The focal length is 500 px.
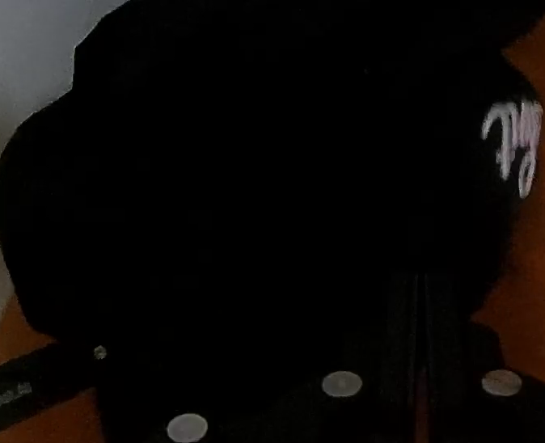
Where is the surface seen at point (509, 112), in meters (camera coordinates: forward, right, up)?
(0.168, 0.088, 0.040)

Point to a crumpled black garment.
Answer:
(276,127)

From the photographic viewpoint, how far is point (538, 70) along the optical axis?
181 millimetres

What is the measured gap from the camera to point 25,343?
374 millimetres

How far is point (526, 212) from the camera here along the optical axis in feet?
0.536

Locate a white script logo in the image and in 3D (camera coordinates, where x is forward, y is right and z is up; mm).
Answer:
(514,145), at (166, 89, 27)

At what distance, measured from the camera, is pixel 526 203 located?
0.540ft

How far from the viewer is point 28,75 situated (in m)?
0.338

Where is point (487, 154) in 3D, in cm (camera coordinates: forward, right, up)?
(16.8, 7.8, 2.4)

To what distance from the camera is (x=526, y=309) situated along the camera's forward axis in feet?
0.494

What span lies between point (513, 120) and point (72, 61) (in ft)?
1.031

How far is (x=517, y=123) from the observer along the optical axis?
16.7 cm

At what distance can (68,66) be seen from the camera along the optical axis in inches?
13.63
